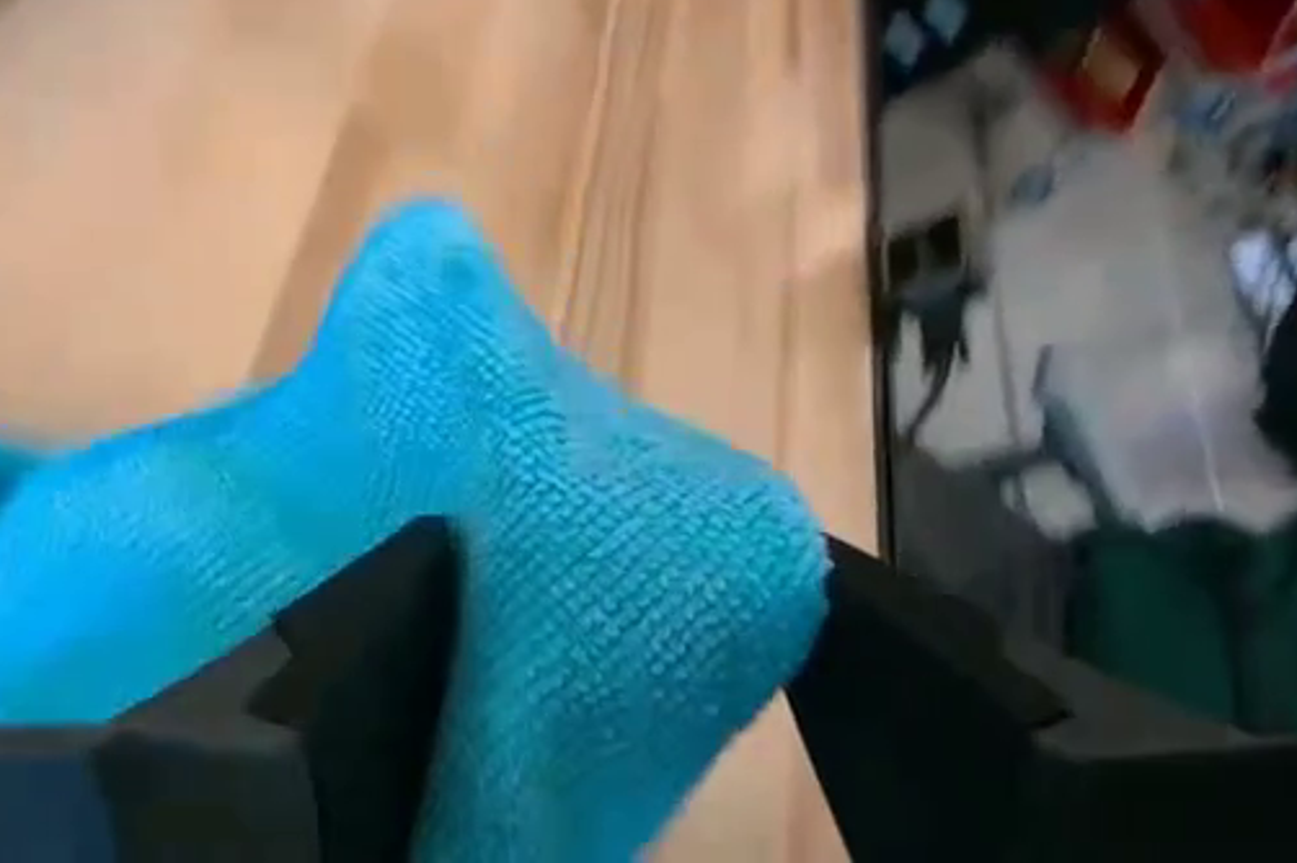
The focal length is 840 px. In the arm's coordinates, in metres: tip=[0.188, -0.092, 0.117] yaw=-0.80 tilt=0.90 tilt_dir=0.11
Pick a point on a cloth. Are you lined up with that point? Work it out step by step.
Cloth: pixel (577, 580)
Spot straight below the gripper: (609, 552)
Error right in the image ~ -0.018 m
Error up in the image ~ -0.006 m
Image right, in the arm's axes = (cos(yaw), sin(yaw)) = (cos(-0.80), sin(-0.80)) = (0.697, -0.717)
Image up, in the arm's axes = (-sin(yaw), cos(yaw)) = (0.717, 0.697)
Move = error right * image right + error up * image up = -0.018 * (0.697, -0.717) + (-0.006) * (0.717, 0.697) = (-0.017, 0.009) m
Goal = tip + move = (0.188, -0.092) + (-0.017, 0.009) = (0.171, -0.083) m
Distance to move = sqrt((-0.017)**2 + 0.009**2) = 0.019 m
Lined up (within 0.02 m)? 0.019 < 0.02, so yes
